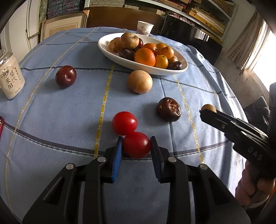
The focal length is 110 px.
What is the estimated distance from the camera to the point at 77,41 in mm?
273

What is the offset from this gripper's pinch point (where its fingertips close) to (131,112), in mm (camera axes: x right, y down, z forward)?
(-7, -37, 30)

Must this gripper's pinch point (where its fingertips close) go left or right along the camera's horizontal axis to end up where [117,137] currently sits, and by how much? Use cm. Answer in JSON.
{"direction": "left", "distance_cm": 2.4}

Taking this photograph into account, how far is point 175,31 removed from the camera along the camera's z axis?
185.5 centimetres

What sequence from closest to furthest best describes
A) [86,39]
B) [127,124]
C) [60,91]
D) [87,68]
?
[127,124]
[60,91]
[87,68]
[86,39]

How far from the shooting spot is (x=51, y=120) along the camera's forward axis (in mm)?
119

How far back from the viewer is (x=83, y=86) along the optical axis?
16.7cm

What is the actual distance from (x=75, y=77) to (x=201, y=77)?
1.272 feet

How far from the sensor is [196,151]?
0.485ft

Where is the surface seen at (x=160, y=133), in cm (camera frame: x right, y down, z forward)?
(3.5, 2.9, 15.2)

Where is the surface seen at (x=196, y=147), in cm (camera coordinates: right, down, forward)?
(10.1, 5.7, 15.2)

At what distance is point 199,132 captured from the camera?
0.565 ft

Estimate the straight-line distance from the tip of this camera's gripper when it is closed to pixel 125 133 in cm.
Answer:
1.9

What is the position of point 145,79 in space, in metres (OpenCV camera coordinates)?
(0.016, -0.057, 0.168)

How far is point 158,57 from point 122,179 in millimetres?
231

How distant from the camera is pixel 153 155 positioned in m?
0.099

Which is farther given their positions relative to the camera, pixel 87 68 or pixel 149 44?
pixel 149 44

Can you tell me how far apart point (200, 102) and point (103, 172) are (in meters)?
0.250

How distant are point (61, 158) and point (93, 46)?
0.314 m

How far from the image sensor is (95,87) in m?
0.172

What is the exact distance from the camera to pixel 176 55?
0.298m

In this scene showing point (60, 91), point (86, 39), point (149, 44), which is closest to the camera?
point (60, 91)

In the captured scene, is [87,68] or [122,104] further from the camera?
[87,68]

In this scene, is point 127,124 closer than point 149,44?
Yes

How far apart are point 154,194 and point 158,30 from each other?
140.6 centimetres

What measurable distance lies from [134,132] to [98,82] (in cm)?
11.9

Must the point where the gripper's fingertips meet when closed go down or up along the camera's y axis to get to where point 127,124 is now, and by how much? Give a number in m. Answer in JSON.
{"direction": "up", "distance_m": 0.022}
